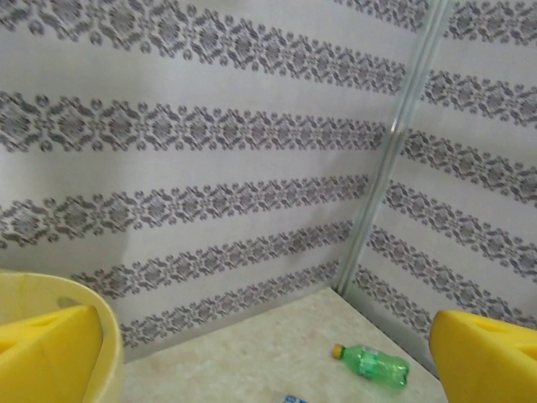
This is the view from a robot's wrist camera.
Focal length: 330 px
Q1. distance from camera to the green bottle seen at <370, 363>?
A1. 0.704 m

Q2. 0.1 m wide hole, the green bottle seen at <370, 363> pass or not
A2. yep

